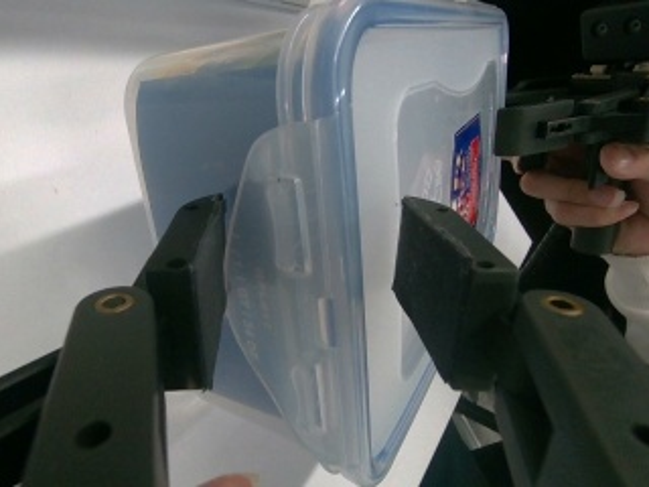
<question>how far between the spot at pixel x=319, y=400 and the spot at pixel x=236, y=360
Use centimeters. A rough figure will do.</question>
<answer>about 4 centimeters</answer>
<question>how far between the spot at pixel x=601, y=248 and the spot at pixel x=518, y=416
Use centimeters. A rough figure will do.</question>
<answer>about 28 centimeters</answer>
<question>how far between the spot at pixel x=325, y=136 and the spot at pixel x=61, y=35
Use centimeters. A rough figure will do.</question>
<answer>about 16 centimeters</answer>
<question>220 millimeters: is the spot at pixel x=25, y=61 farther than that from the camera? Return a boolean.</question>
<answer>false</answer>
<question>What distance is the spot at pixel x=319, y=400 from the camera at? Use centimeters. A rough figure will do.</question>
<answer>about 12 centimeters</answer>
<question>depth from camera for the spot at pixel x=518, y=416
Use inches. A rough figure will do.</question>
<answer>about 3 inches</answer>
